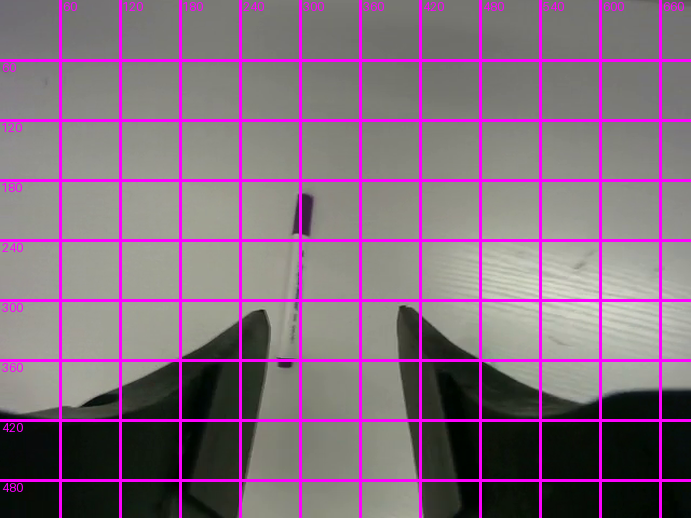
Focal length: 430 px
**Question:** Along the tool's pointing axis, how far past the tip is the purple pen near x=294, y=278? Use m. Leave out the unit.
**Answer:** 0.103

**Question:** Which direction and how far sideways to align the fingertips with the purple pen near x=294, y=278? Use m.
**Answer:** 0.032 to the left

